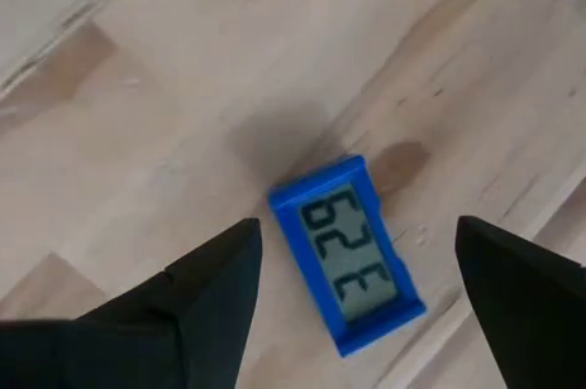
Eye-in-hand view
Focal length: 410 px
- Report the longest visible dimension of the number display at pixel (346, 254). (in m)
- Estimated 0.062 m.
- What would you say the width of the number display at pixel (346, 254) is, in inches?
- Probably around 1.3 in.
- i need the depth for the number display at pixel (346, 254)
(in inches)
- Somewhere near 5.6 in.
